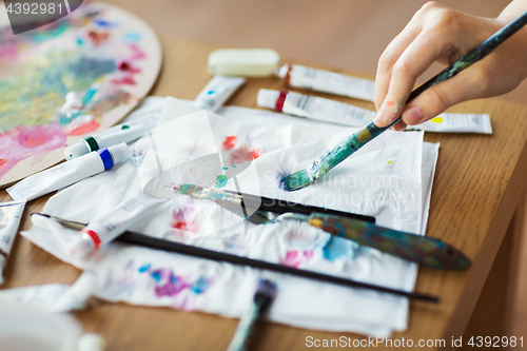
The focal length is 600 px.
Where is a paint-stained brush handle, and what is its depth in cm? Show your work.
Position in the image: (393, 242)
Opposite edges: (309, 219), (469, 264)
Span in pixels = √((469 − 309)² + (264 − 219)²) = 166 px
Actual span ≈ 11.6 cm
Distance from the camera = focal length × actual span ÷ span in pixels = 600 × 11.6 ÷ 166 = 41.9 cm
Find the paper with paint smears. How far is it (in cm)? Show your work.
Position in the image: (266, 240)
Opposite edges: (22, 234), (424, 218)
Span in pixels = √((424 − 22)² + (234 − 218)²) = 402 px
Actual span ≈ 29.3 cm
Distance from the camera = focal length × actual span ÷ span in pixels = 600 × 29.3 ÷ 402 = 43.7 cm
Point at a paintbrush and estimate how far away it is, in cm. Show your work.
Position in the image: (240, 260)
Opposite edges: (35, 213), (436, 301)
Span in pixels = √((436 − 35)² + (301 − 213)²) = 411 px
Actual span ≈ 29.6 cm
Distance from the camera = focal length × actual span ÷ span in pixels = 600 × 29.6 ÷ 411 = 43.2 cm
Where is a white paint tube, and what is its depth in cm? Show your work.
Position in the image: (362, 114)
Opposite edges: (256, 101), (490, 129)
Span in pixels = √((490 − 256)² + (129 − 101)²) = 236 px
Actual span ≈ 22.5 cm
Distance from the camera = focal length × actual span ÷ span in pixels = 600 × 22.5 ÷ 236 = 57.2 cm
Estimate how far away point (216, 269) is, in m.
0.422
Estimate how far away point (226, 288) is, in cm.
40.9
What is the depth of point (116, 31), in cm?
69.7
